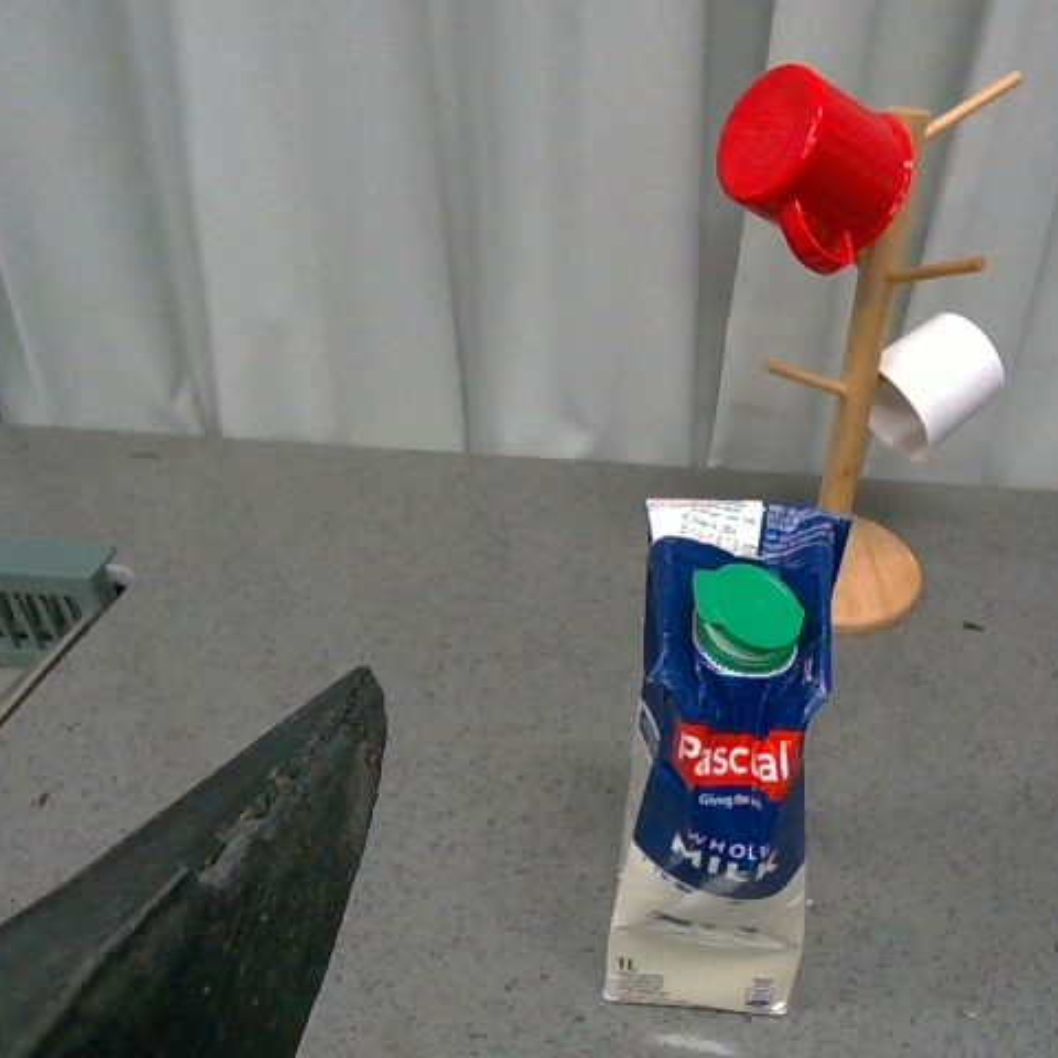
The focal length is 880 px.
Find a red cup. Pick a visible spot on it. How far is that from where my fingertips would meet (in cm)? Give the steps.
Where the fingertips would meet: pixel (752, 703), depth ≈ 10.2 cm
Red cup: pixel (818, 164), depth ≈ 39.3 cm
Ahead = object depth - fingertip depth = 39.3 - 10.2 = 29.1 cm
Right of the fingertips ≈ 6.0 cm
Down from the fingertips ≈ -18.8 cm
Total distance = sqrt(ahead^2 + right^2 + down^2) = sqrt(29.1^2 + 6.0^2 + (-18.8)^2) = 35.2 cm
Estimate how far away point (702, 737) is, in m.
0.248
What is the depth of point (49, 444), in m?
0.693
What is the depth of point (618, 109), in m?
0.575
